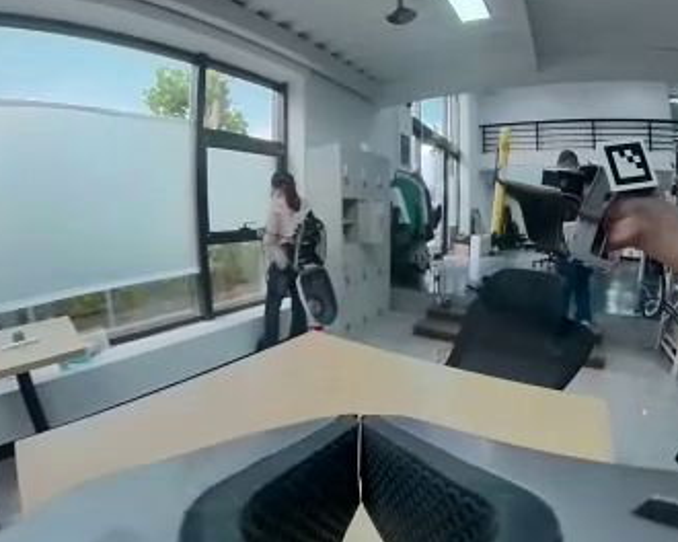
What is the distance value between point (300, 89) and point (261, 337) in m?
2.38

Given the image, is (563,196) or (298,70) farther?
(298,70)

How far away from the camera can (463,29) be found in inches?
87.08

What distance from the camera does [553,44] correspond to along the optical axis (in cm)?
214.9

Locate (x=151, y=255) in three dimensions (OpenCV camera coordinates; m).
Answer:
(-1.439, -0.118, 2.201)

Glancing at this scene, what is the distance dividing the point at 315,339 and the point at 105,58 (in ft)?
7.93

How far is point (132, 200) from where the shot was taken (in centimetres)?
203.8

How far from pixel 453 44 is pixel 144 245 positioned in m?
3.24

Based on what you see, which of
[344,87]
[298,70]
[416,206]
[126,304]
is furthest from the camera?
[416,206]

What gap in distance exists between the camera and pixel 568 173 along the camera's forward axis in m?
0.31

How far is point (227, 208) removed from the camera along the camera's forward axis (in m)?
2.65

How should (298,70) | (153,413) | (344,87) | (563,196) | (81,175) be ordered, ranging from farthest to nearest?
(344,87)
(298,70)
(81,175)
(153,413)
(563,196)

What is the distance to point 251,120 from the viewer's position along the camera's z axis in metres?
2.76

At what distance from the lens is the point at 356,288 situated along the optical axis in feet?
9.92

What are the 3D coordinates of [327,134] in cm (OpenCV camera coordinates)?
(-12.8, -143.7, 311.4)

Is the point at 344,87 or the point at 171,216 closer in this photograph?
the point at 171,216

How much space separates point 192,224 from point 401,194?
8.568 feet

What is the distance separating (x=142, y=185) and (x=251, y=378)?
198.0cm

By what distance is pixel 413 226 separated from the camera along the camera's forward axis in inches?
159.10

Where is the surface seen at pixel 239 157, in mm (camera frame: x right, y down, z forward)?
(-911, -1035, 2684)

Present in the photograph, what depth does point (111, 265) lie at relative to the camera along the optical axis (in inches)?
77.58

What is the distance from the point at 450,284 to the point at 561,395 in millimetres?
3515
